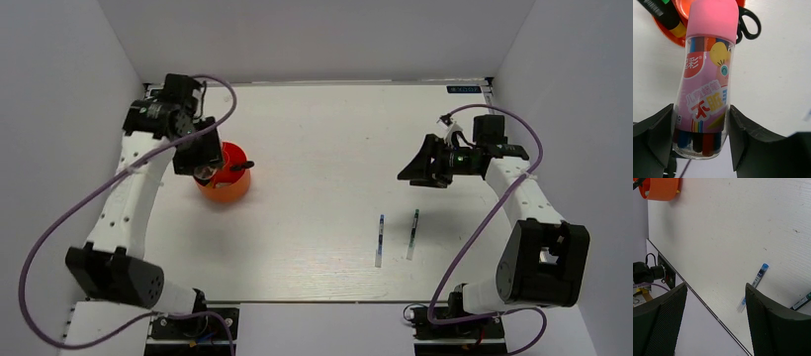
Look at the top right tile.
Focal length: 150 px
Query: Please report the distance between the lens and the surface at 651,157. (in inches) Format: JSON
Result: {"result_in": 3.2}
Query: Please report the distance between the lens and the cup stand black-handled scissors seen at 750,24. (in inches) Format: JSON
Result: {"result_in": 13.5}
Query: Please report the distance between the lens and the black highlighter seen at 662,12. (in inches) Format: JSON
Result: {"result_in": 8.4}
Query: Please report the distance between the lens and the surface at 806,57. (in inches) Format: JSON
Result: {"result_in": 16.0}
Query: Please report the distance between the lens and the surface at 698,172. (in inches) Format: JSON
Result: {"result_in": 21.0}
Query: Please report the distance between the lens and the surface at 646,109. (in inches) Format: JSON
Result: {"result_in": 15.2}
